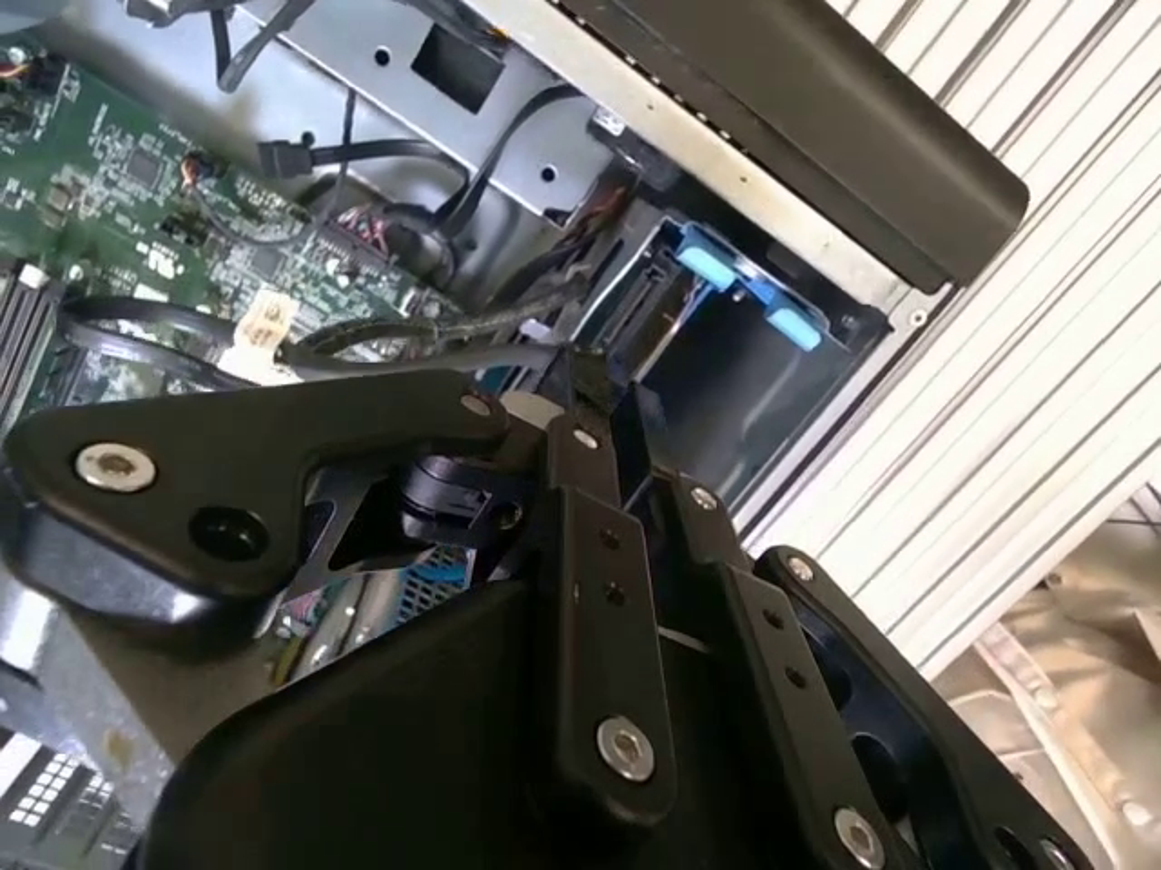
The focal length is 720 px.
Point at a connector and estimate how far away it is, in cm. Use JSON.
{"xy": [283, 158], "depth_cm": 27.2}
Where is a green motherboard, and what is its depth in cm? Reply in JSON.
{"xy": [98, 212], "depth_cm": 30.4}
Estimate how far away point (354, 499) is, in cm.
9.3
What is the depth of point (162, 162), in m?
0.298
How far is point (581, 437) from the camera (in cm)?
11.8
